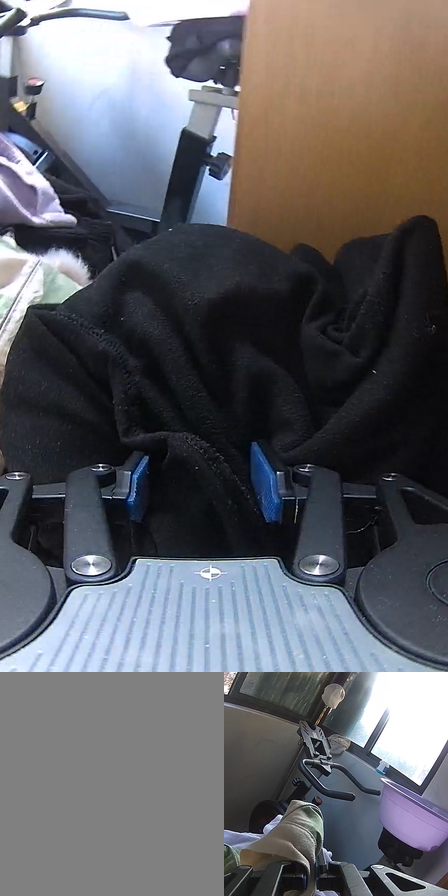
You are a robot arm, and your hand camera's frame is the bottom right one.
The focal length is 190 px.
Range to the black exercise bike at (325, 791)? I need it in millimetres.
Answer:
It's roughly 742 millimetres from the lens.
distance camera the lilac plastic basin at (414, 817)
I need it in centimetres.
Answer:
Somewhere near 69.2 centimetres.
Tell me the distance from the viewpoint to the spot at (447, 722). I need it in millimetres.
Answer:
I'd estimate 1087 millimetres.
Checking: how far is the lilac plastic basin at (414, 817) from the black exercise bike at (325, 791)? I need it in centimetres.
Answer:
36.0 centimetres
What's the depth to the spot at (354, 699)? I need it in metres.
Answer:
I'd estimate 1.447 metres.
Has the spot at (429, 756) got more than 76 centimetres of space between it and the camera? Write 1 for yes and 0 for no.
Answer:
1
